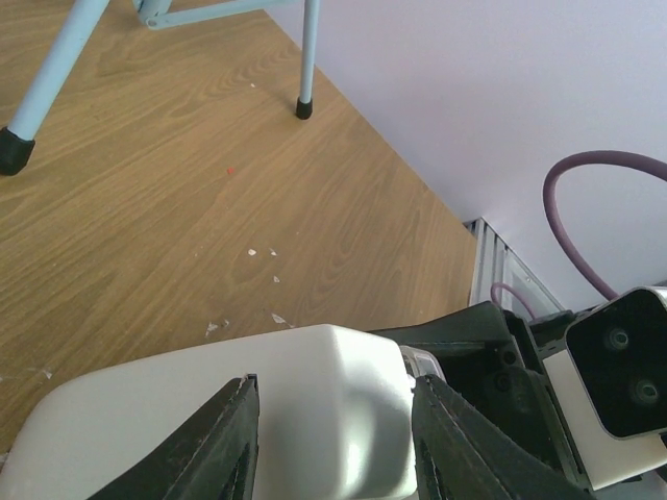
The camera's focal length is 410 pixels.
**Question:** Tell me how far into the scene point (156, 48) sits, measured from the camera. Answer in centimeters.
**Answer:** 39.2cm

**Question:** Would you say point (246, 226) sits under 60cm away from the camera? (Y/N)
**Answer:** Y

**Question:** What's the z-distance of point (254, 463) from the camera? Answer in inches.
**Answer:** 3.7in

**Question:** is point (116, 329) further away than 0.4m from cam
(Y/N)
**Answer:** N

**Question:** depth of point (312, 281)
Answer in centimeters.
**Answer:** 38.2cm

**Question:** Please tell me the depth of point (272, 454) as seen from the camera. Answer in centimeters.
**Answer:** 9.6cm

